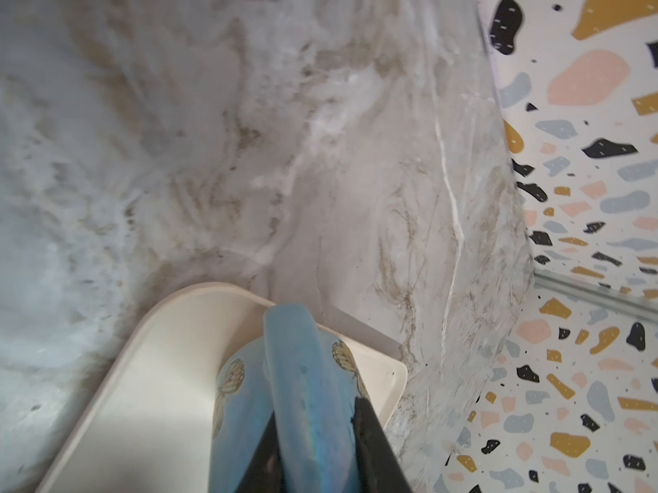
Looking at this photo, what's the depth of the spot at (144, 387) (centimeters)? Its depth is about 13.2 centimeters.
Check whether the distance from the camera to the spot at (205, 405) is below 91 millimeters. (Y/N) N
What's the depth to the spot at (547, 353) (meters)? Somewhere near 0.600 meters.
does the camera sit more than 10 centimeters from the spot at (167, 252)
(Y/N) Y
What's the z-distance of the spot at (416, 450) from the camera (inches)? Roughly 16.9 inches.
